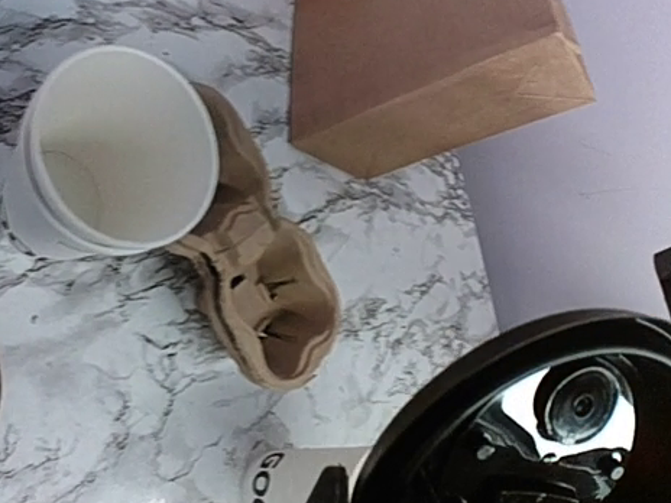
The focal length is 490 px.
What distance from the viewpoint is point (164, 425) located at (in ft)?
0.985

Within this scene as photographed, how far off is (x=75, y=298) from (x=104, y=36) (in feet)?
0.622

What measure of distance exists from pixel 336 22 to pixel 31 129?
1.190 feet

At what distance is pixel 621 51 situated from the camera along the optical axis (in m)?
0.635

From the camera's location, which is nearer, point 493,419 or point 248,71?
point 493,419

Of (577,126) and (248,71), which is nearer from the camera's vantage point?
(248,71)

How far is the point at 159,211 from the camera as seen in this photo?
0.221 metres

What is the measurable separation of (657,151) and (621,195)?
93 mm

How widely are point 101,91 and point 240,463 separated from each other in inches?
10.74

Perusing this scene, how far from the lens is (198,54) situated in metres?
0.381

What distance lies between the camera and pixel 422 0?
376mm

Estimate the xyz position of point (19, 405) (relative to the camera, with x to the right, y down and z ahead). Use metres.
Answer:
(-0.180, 0.088, 0.230)

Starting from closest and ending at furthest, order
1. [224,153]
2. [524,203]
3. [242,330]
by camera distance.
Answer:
[242,330], [224,153], [524,203]

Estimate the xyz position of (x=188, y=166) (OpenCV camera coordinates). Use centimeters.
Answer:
(-7.0, -4.0, 22.3)

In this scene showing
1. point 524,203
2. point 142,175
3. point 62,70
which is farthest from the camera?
point 524,203

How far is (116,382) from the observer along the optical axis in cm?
28.2

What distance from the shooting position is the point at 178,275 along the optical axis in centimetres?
33.4

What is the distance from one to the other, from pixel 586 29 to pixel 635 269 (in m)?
0.398

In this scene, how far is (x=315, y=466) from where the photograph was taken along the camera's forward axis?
298 mm

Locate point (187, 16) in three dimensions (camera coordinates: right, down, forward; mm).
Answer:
(-131, -200, 375)

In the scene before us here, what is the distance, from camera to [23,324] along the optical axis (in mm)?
242

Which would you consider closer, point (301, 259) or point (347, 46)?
point (301, 259)

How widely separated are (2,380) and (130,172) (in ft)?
0.460
